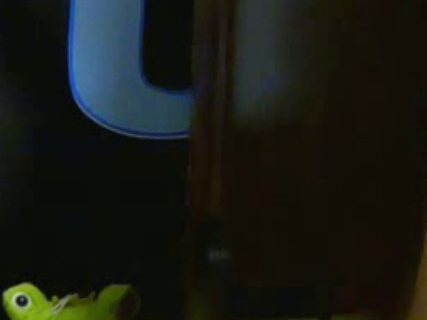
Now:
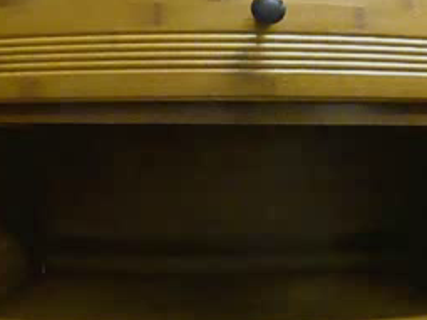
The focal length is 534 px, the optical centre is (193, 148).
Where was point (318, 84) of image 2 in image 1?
out of view
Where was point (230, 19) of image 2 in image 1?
out of view
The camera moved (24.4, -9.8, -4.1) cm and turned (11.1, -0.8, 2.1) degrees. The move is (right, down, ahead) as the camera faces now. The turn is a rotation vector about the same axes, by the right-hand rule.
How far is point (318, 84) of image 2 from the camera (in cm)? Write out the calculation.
Same point in image 1: out of view, so can't triangulate
Depth by eye ≈ 40.6 cm
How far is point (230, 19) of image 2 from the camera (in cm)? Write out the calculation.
Same point in image 1: out of view, so can't triangulate
Depth by eye ≈ 41.2 cm
